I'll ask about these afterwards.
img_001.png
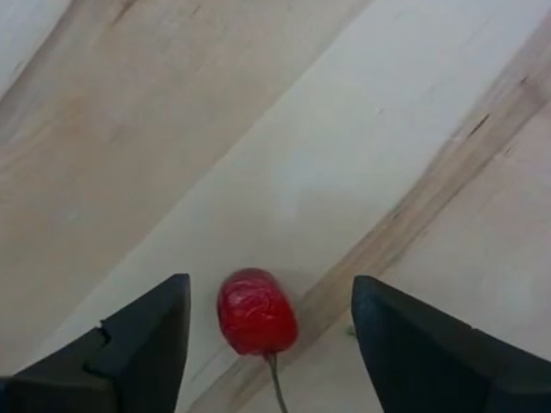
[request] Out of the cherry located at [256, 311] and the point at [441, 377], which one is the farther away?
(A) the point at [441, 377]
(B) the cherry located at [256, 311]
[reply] B
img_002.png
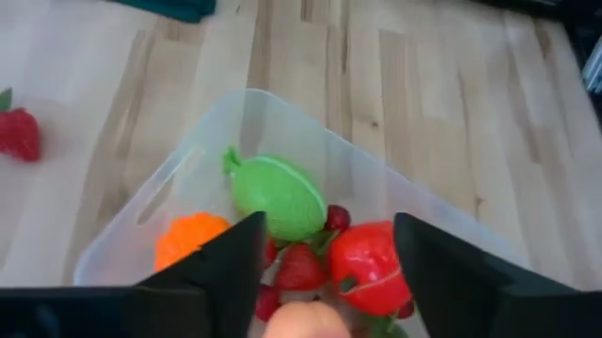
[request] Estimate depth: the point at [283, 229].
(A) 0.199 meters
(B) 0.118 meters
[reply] A
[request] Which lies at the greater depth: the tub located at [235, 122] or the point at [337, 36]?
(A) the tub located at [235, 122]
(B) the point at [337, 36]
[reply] B
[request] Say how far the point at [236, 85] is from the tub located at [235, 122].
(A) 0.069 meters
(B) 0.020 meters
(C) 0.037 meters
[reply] C
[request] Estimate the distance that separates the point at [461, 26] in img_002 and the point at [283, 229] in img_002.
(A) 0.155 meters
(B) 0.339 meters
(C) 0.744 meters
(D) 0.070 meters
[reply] B
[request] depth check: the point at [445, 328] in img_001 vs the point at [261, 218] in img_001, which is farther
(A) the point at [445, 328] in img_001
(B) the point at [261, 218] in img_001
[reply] B
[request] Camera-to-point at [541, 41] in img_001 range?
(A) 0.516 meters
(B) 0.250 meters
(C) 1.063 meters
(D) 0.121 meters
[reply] D
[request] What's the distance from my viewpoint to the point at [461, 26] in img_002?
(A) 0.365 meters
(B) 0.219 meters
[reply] A
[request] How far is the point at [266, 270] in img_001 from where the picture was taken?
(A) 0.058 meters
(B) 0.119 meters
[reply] B
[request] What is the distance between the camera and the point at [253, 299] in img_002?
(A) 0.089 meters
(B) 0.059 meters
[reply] A
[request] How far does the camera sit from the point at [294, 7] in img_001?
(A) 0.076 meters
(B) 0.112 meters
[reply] B
